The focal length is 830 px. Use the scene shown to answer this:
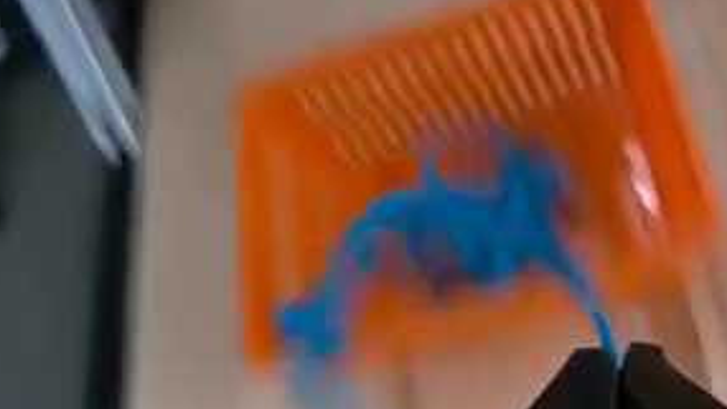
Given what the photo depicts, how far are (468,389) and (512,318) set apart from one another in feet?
0.10

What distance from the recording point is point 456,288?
0.30 metres

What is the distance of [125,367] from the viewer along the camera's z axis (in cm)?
36.4

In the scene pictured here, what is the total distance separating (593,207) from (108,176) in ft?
0.77

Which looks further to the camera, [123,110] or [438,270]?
[123,110]

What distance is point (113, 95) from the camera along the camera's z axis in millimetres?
421

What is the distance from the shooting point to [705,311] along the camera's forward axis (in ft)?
0.86

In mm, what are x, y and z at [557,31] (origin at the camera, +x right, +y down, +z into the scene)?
(70, -62, 291)

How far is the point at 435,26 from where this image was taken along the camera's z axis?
293mm

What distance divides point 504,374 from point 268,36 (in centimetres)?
20.7

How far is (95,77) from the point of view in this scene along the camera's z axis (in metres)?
0.42

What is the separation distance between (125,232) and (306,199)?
0.11 meters

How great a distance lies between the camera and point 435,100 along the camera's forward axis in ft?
1.04

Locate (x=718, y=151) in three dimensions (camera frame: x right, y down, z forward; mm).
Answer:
(128, -20, 283)

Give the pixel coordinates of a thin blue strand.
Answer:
(601, 326)

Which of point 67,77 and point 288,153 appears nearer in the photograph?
point 288,153

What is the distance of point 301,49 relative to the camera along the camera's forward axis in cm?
39.7

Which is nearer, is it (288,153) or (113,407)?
(288,153)
